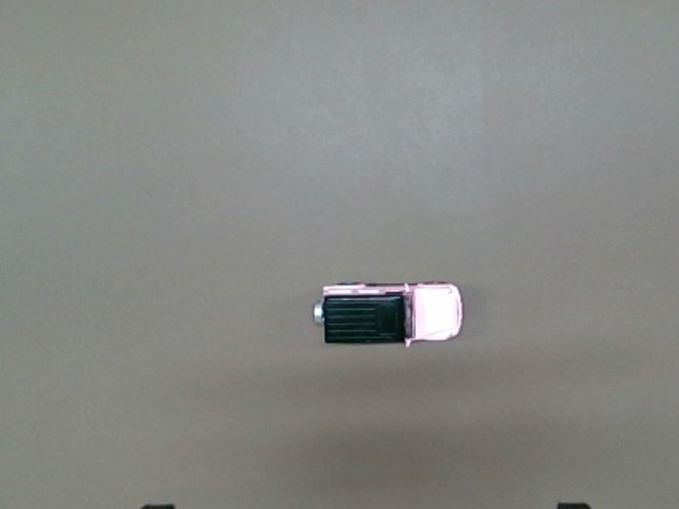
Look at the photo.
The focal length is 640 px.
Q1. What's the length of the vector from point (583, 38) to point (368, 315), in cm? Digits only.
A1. 31.5

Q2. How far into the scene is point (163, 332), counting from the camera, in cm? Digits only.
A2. 63.3

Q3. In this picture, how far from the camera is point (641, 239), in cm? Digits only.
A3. 57.0

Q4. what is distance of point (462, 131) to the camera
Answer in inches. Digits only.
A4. 23.0

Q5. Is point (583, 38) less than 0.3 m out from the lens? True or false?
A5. False

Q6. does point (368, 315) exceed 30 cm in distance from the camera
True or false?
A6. True

